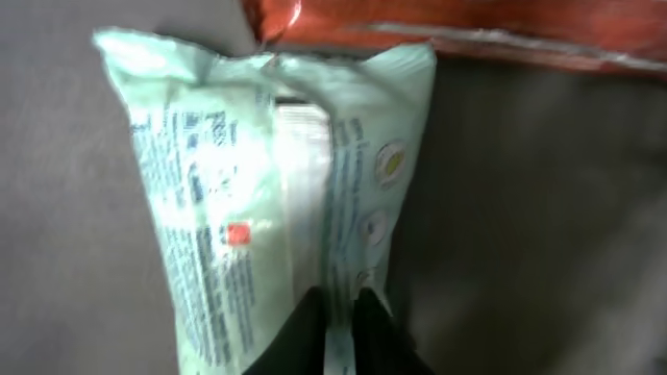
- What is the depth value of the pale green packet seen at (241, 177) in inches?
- Approx. 2.9 inches.
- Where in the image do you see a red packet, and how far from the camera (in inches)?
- (469, 26), 3.7 inches
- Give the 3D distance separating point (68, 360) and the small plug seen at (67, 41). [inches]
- Small plug not visible.
